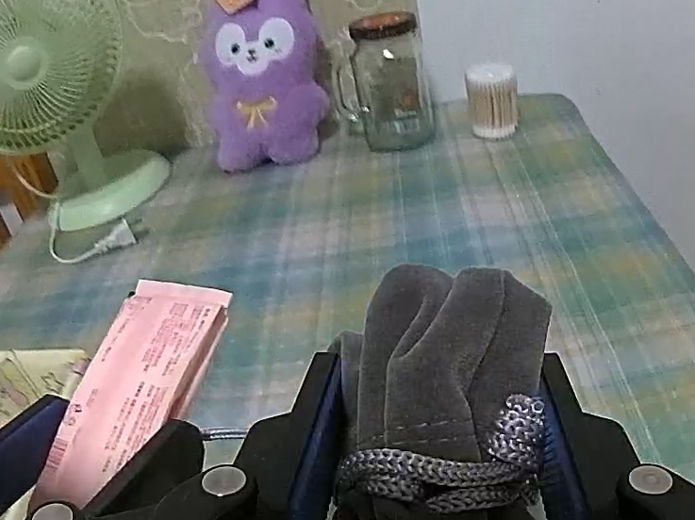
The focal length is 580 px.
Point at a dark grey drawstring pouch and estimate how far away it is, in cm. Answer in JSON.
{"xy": [437, 474], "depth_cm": 8.5}
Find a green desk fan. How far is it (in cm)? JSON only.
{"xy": [27, 40], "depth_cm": 42.7}
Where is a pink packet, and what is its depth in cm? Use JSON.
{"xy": [143, 376], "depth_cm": 13.9}
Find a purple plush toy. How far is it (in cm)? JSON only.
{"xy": [269, 104], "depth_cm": 59.4}
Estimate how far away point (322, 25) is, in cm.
65.7
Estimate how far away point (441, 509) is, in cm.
8.3
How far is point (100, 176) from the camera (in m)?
0.609
